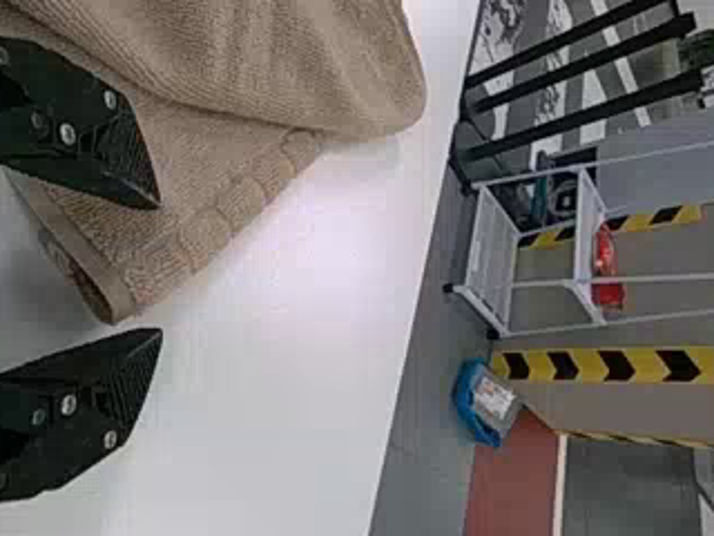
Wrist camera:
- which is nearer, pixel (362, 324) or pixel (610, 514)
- pixel (362, 324)
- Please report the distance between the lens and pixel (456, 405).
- roughly 1.87m
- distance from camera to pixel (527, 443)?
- roughly 2.29m
